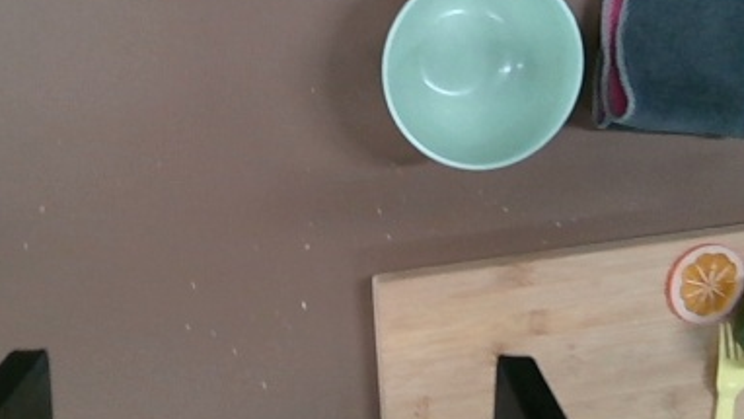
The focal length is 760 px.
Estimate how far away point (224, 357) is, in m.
0.503
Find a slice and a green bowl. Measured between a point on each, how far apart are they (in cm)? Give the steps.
Slice: at (707, 275), depth ≈ 51.9 cm
Green bowl: at (483, 61), depth ≈ 47.4 cm
Difference in the image plane ≈ 22.1 cm
Depth difference = 51.9 - 47.4 = 4.5 cm
Total distance = sqrt(difference in the image plane^2 + depth difference^2) = sqrt(22.1^2 + 4.5^2) = 22.6 cm
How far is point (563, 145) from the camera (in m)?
0.509
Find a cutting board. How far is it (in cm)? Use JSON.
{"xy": [630, 369], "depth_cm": 52.9}
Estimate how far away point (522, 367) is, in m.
0.139
